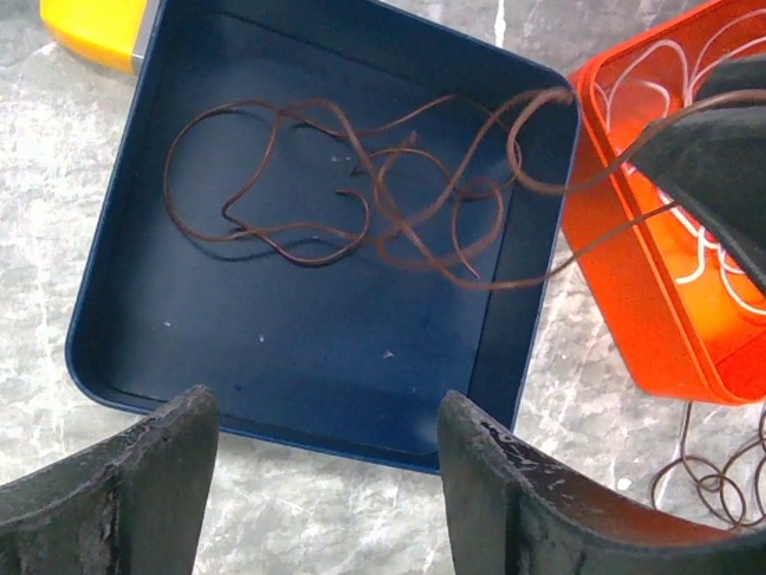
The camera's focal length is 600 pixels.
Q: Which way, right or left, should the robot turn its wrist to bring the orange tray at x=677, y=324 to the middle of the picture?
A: right
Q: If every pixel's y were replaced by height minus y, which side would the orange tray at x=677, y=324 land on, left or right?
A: right
